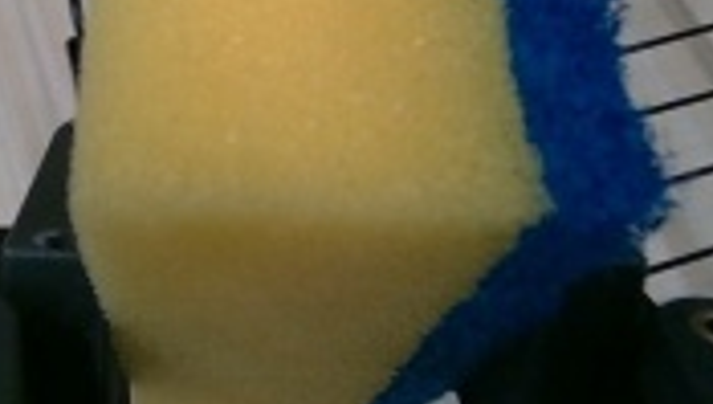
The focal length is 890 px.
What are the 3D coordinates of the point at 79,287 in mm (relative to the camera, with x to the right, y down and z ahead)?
(-24, 7, 74)

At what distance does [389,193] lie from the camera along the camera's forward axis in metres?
0.06

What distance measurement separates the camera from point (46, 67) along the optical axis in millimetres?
240

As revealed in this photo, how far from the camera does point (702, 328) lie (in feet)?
0.26

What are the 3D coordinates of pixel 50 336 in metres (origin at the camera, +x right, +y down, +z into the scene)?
(-0.027, 0.012, 0.075)

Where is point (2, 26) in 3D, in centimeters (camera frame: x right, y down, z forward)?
(-10.4, -5.1, 24.3)

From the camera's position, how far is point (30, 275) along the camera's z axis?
7.3 centimetres

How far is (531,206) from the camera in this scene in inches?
2.22

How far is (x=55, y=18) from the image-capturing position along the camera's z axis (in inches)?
9.74

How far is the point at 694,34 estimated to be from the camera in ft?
0.92

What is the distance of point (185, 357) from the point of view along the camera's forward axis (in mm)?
74

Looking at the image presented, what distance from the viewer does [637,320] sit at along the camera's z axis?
8.0 cm

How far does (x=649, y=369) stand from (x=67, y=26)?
8.29 inches
